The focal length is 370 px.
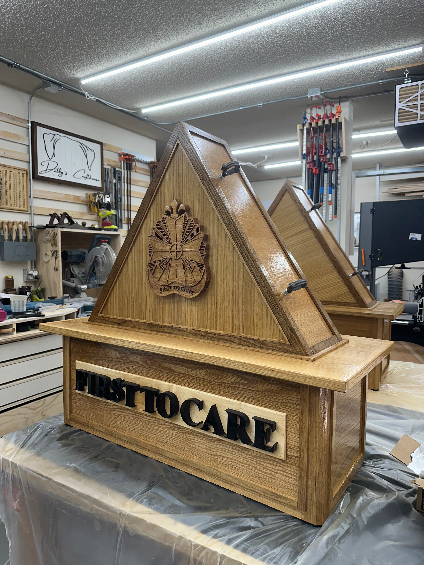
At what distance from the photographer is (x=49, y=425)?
149 cm

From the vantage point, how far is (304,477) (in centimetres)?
90

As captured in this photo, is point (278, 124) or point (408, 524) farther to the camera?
point (278, 124)

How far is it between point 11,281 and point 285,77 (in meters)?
3.21

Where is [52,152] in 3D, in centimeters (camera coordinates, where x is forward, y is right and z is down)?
(400, -171, -139)

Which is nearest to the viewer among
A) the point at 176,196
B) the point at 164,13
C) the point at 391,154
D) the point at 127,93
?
the point at 176,196

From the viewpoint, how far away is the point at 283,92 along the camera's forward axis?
154 inches

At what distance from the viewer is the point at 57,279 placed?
359 cm

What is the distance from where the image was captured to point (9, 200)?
141 inches

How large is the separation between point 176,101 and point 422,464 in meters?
4.11

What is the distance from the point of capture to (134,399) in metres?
1.21

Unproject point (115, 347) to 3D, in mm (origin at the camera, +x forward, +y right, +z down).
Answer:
(1273, -328, 222)

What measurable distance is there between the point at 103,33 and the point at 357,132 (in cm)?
379

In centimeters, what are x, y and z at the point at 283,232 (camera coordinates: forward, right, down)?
(207, 40, -28)

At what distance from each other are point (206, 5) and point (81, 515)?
2.94 metres

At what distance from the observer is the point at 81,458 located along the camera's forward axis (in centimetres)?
125

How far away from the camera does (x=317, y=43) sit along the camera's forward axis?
9.80 feet

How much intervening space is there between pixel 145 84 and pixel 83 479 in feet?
12.0

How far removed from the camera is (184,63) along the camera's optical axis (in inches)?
130

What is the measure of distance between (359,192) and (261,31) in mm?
6194

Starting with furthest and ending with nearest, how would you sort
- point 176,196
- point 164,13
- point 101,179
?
1. point 101,179
2. point 164,13
3. point 176,196

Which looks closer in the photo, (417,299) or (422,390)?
(422,390)

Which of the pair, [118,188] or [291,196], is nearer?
[291,196]
